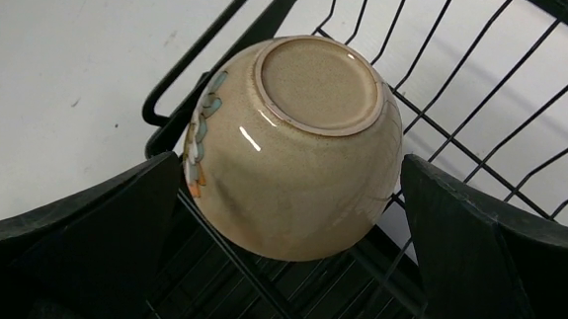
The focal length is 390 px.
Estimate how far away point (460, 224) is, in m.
0.09
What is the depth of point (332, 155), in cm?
15.4
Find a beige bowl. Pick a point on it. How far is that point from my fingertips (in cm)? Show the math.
Where the fingertips would meet: at (287, 162), depth: about 14.9 cm
Beige bowl: at (294, 154), depth: about 15.1 cm
Forward = object depth - fingertip depth = 15.1 - 14.9 = 0.2 cm
Right of the fingertips: about 0.3 cm
Down from the fingertips: about -0.3 cm
Straight-line distance = sqrt(forward^2 + right^2 + down^2) = sqrt(0.2^2 + 0.3^2 + (-0.3)^2) = 0.5 cm
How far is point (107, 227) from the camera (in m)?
0.10
